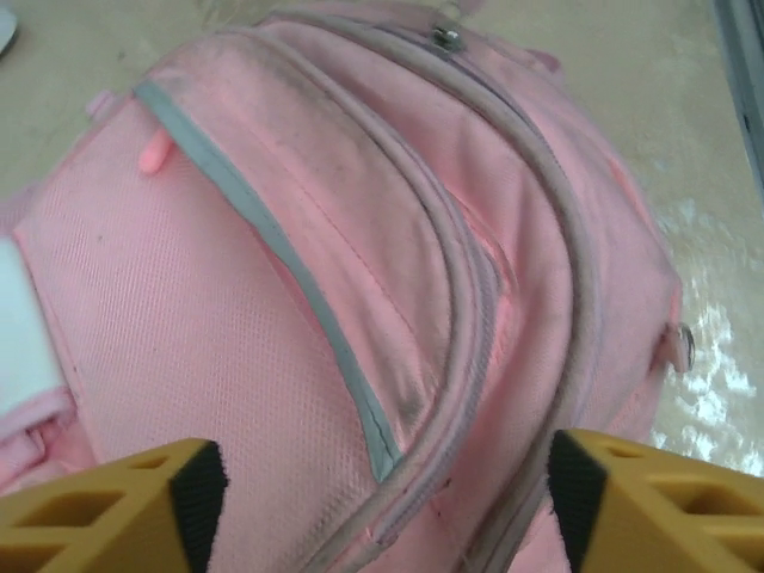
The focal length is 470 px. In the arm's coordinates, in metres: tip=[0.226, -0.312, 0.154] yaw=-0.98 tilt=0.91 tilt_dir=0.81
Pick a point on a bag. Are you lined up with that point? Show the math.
Bag: pixel (349, 251)
Spot straight below the gripper: (412, 463)
Error right in the picture ≈ -0.018 m
Error up in the picture ≈ 0.061 m
Picture right, in the arm's axes = (cos(yaw), sin(yaw)) = (cos(-0.98), sin(-0.98)) = (0.557, -0.830)
Picture up, in the arm's axes = (-sin(yaw), cos(yaw)) = (0.830, 0.557)
Move = error right · picture right + error up · picture up = -0.018 · (0.557, -0.830) + 0.061 · (0.830, 0.557) = (0.041, 0.049) m
Goal = tip + move = (0.226, -0.312) + (0.041, 0.049) = (0.267, -0.263) m
Distance to move = √(0.041² + 0.049²) = 0.064 m
Lined up (within 0.02 m)? 0.064 ≥ 0.02, so no
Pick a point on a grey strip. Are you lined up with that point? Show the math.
Grey strip: pixel (199, 149)
Spot straight below the gripper: (412, 463)
Error right in the picture ≈ -0.073 m
Error up in the picture ≈ 0.106 m
Picture right, in the arm's axes = (cos(yaw), sin(yaw)) = (cos(-0.98), sin(-0.98)) = (0.557, -0.830)
Picture up, in the arm's axes = (-sin(yaw), cos(yaw)) = (0.830, 0.557)
Move = error right · picture right + error up · picture up = -0.073 · (0.557, -0.830) + 0.106 · (0.830, 0.557) = (0.047, 0.120) m
Goal = tip + move = (0.226, -0.312) + (0.047, 0.120) = (0.273, -0.192) m
Distance to move = √(0.047² + 0.120²) = 0.129 m
Lined up (within 0.02 m)? 0.129 ≥ 0.02, so no
